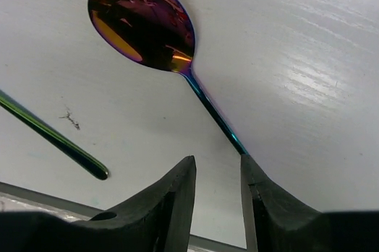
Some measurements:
<question>Which way to the spoon at [143, 22] from the tool tip, left or right?</question>
<answer>left</answer>
<question>Quick check: fingertips to the spoon at [143, 22], along the approach axis, how far? [cm]</question>
<answer>4.2</answer>
